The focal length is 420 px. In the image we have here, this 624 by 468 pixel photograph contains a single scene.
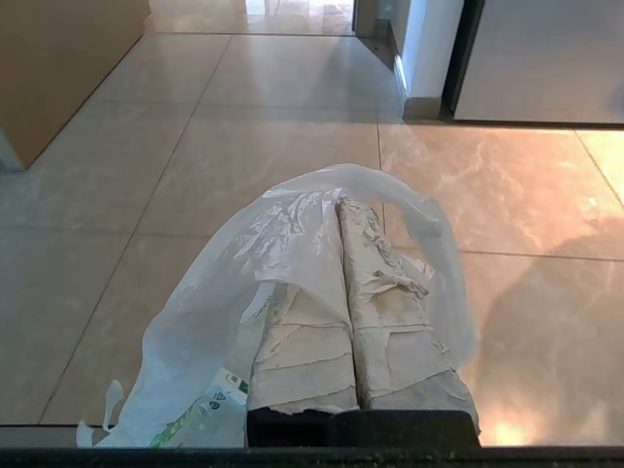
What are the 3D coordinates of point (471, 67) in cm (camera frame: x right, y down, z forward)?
(45.1, -47.4, 121.0)

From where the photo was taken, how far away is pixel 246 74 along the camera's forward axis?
5.203ft

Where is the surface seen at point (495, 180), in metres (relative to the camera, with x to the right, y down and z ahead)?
(0.493, -0.145, 1.151)

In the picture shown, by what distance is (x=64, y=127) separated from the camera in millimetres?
1333

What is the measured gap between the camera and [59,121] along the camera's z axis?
129.6 centimetres

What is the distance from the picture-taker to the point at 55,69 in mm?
1272

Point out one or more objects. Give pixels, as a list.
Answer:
- bag (218, 312)

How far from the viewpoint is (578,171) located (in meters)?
1.185

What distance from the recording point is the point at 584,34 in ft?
3.736

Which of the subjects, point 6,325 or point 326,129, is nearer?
point 6,325

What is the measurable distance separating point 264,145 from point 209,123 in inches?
8.95

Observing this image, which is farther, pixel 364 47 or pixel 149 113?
pixel 364 47

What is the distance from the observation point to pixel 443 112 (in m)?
1.365

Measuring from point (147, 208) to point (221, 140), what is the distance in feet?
1.101

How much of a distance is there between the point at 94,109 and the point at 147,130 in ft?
0.840

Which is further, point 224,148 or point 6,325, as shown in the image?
point 224,148

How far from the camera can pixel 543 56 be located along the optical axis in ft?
3.877

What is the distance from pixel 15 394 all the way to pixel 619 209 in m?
1.394
